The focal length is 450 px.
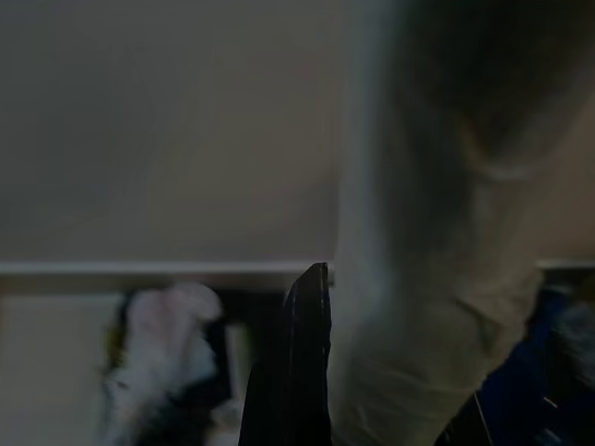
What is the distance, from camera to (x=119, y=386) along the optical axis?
2.092 ft

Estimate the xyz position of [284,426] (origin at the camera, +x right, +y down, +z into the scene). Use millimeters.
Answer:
(-2, 28, 61)

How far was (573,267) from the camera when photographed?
32.83 inches

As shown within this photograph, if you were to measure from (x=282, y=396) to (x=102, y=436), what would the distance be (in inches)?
26.22

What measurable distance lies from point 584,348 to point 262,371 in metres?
0.926

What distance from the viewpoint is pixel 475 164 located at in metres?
0.052

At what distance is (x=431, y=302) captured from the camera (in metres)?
0.058

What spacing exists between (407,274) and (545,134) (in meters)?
0.024

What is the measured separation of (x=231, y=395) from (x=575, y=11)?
668 mm

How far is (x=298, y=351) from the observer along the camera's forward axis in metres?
0.070

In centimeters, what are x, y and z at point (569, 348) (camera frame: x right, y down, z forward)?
(51.8, 23.9, 81.1)

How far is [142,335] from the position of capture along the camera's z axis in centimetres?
66.5

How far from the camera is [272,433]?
0.061 meters

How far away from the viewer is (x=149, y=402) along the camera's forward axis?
63.3 centimetres

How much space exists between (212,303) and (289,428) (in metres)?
0.686

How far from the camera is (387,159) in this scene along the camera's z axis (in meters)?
0.055

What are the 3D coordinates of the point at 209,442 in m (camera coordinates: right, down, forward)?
(-0.122, 0.305, 0.615)

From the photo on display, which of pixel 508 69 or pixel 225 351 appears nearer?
pixel 508 69

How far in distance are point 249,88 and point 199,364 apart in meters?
0.435

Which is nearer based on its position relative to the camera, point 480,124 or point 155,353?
point 480,124
